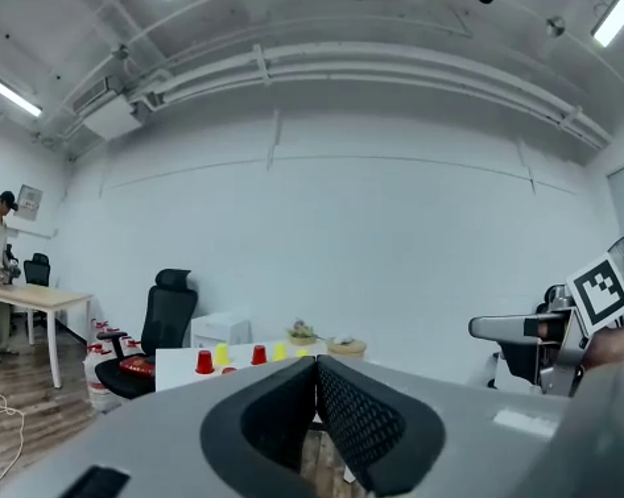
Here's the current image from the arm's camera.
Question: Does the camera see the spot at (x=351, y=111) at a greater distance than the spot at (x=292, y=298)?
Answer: yes

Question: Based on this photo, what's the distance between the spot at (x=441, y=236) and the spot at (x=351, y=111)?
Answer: approximately 139 centimeters

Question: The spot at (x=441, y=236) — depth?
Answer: approximately 136 centimeters

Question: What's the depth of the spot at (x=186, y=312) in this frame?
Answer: approximately 128 centimeters

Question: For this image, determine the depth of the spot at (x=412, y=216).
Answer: approximately 141 centimeters

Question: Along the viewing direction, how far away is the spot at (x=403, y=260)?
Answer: approximately 136 centimeters

